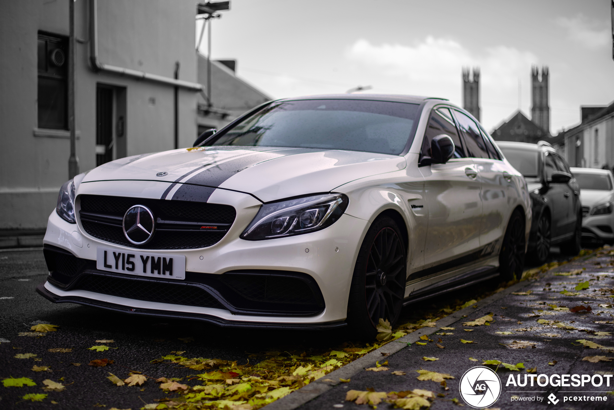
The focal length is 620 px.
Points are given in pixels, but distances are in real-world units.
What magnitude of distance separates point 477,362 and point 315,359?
89 centimetres

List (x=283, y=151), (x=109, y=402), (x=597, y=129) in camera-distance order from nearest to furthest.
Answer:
(x=109, y=402), (x=283, y=151), (x=597, y=129)

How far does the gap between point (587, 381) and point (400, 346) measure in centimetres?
100

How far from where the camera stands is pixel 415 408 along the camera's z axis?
106 inches

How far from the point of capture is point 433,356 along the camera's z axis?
3.50 meters

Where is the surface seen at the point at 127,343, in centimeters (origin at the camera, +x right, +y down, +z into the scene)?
(-105, 82, 368)

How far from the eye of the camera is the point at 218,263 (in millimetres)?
3336

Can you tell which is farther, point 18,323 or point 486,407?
point 18,323

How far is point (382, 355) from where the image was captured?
3443 mm

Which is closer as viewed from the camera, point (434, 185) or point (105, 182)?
point (105, 182)

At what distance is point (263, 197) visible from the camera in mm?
3400

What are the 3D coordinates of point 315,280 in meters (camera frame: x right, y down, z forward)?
(0.05, 0.40, 3.34)

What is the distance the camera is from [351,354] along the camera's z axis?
364 cm

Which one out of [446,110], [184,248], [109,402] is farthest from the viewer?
[446,110]

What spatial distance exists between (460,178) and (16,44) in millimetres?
9600

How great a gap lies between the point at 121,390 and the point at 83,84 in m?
11.5

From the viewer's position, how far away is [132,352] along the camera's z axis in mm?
3520

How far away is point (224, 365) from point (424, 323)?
1809 millimetres

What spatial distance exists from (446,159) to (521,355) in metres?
1.63

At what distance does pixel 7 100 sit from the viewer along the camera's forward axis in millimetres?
11430

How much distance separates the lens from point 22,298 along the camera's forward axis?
4.82 metres

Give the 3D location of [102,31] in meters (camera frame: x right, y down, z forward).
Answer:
(-4.45, -3.79, 13.63)

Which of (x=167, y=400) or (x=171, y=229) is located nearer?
(x=167, y=400)
